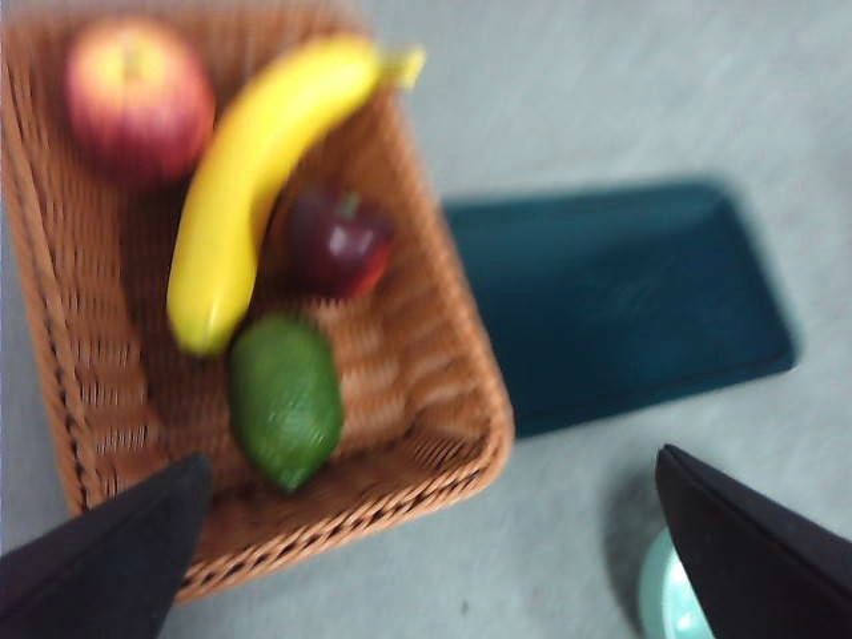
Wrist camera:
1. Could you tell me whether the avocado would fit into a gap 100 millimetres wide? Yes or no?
yes
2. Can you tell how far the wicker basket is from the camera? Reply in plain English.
The camera is separated from the wicker basket by 331 millimetres.
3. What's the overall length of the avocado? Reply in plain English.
The longest measurement of the avocado is around 85 millimetres.
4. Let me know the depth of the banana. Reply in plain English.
From where the picture was taken, the banana is about 319 millimetres away.
